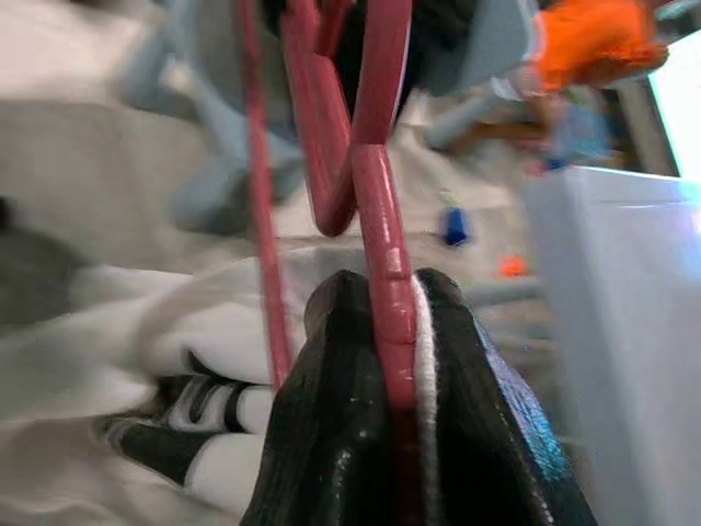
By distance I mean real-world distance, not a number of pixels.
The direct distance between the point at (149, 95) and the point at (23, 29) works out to 22 cm.
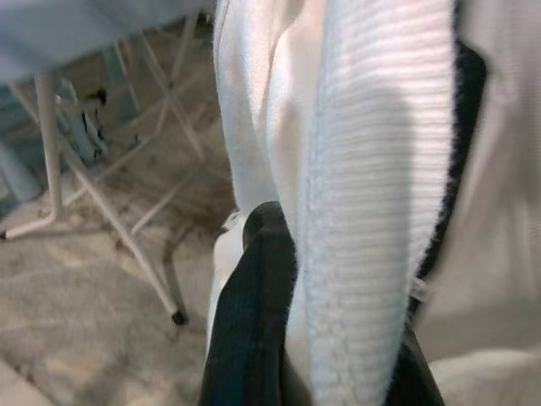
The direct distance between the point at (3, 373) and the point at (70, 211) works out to 45 cm.
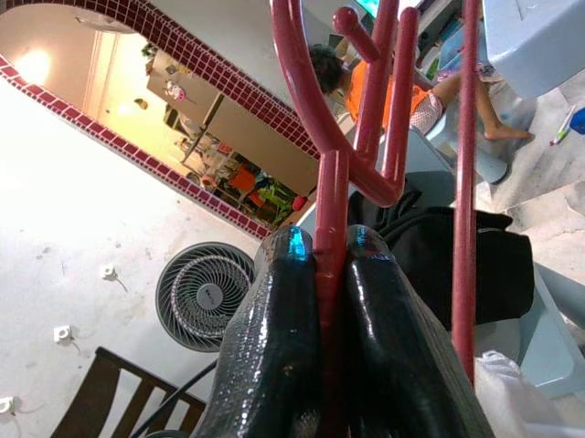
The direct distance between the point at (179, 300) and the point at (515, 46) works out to 81 cm.
